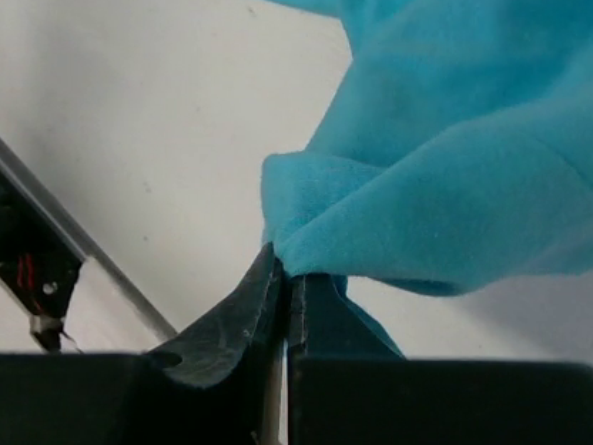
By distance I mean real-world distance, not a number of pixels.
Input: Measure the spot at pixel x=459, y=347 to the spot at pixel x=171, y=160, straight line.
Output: roughly 229mm
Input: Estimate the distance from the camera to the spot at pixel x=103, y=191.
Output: roughly 455mm
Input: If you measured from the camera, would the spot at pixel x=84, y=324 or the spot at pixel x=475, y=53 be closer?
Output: the spot at pixel x=475, y=53
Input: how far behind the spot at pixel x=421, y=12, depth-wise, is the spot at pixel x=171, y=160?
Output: roughly 170mm
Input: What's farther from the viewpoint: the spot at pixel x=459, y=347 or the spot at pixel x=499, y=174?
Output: the spot at pixel x=459, y=347
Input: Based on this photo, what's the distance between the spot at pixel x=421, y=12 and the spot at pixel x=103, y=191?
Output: roughly 316mm
